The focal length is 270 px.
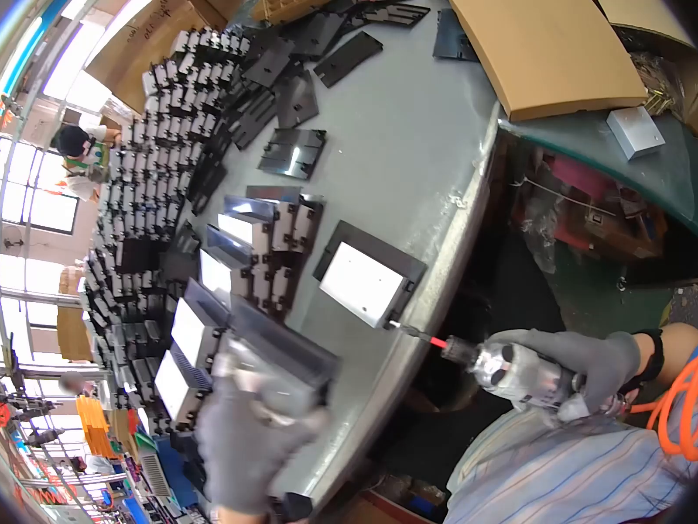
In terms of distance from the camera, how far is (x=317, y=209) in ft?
1.193

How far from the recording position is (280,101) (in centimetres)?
44.3

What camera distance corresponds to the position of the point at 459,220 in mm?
287

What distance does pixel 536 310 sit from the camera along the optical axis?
1.432ft

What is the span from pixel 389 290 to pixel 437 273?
2.55 inches

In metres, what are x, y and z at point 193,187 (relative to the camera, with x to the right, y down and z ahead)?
(-0.384, -0.185, 0.565)

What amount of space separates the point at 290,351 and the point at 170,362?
8.80 inches

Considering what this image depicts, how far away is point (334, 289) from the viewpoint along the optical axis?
0.307m

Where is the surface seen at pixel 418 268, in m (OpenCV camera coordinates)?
(0.078, 0.007, 0.291)

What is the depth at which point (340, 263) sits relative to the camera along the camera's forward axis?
307 millimetres

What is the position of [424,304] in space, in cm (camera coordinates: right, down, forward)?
(8.6, 4.8, 29.5)

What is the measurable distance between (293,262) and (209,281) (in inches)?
4.74

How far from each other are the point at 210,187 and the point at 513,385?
61.8cm

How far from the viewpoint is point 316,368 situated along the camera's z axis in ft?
0.649

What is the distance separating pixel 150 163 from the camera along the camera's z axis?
1.558 feet

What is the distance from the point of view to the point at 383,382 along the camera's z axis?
306 mm

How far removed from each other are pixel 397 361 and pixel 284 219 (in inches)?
8.75
